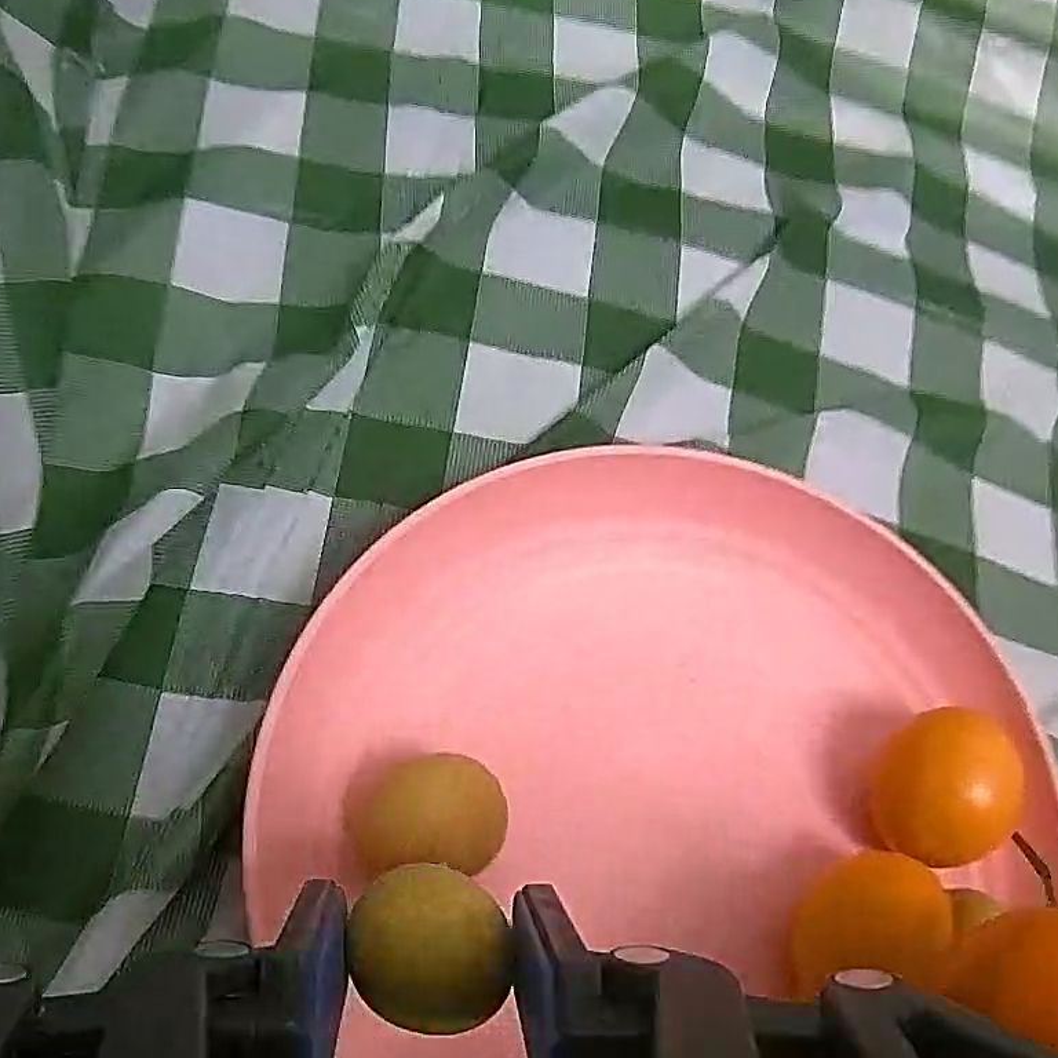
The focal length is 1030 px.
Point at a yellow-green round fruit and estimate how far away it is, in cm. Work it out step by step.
Position in the image: (427, 934)
Edge pixels: (429, 864), (429, 1033)
Size in pixels = 1033 - 864 = 169 px
Real size ≈ 2.3 cm
Depth = focal length · real size / size in pixels = 1030 · 2.3 / 169 = 14.0 cm
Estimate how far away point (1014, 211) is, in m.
0.341
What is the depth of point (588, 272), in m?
0.299
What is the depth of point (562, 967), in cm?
10.9
